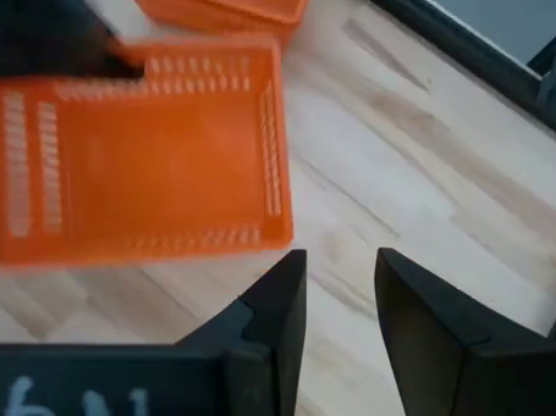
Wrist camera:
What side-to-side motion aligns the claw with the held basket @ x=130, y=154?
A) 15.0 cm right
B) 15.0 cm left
B
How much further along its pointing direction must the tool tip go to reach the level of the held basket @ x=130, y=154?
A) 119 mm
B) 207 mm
B
